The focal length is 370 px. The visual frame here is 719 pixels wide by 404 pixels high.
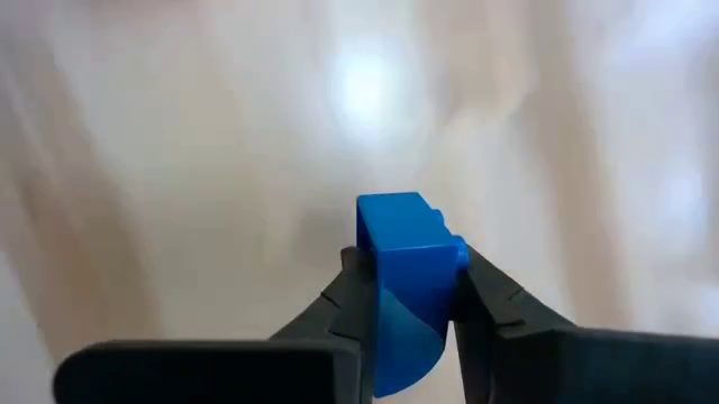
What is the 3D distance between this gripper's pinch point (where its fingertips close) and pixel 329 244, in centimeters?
4.9

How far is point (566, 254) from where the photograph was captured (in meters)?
0.18

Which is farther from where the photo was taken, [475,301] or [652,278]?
[652,278]

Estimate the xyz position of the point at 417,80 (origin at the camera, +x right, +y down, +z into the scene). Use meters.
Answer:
(0.022, -0.052, 0.153)

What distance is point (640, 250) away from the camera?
0.19 meters

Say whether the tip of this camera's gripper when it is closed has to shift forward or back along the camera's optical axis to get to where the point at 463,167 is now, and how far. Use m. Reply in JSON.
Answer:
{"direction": "forward", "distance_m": 0.053}

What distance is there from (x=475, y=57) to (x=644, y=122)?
99 millimetres

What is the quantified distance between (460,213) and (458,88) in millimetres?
55

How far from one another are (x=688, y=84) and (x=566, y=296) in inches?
4.96

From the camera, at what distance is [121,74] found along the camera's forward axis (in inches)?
5.00

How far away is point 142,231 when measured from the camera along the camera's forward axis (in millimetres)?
134

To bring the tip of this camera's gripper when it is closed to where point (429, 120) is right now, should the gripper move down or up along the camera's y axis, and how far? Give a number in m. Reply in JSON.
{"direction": "up", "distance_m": 0.054}

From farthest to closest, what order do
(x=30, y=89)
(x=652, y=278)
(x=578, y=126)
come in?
(x=652, y=278) > (x=578, y=126) > (x=30, y=89)

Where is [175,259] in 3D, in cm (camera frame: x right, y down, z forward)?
(-7.2, 2.1, 13.8)

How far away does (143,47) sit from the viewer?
0.13 meters

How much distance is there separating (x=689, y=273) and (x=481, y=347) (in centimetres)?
20.8

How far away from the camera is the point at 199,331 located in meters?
0.14

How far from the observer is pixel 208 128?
0.14m

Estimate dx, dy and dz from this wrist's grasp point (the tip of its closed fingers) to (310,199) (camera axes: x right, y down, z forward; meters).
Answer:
(-0.032, -0.020, 0.039)

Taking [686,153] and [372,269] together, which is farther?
[686,153]

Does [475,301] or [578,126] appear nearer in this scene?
[475,301]

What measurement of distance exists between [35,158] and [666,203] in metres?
0.28

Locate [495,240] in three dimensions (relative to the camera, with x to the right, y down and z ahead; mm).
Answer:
(62, 17, 171)

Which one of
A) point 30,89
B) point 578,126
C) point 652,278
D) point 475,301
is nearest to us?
point 475,301

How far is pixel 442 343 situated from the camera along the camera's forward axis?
9.4 cm

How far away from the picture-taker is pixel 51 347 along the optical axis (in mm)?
132

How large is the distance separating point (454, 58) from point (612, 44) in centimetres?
8.4
